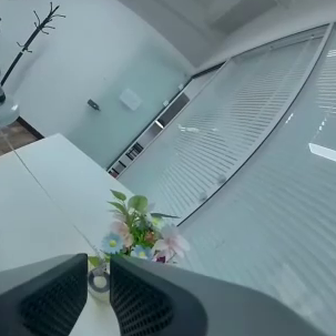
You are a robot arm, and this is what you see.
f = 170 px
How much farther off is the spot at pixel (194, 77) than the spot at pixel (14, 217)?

7.2 ft

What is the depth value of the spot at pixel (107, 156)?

7.7 ft

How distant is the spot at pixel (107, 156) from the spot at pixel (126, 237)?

7.4 ft

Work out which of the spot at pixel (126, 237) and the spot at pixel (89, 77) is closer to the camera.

The spot at pixel (126, 237)

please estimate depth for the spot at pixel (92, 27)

5.9 ft

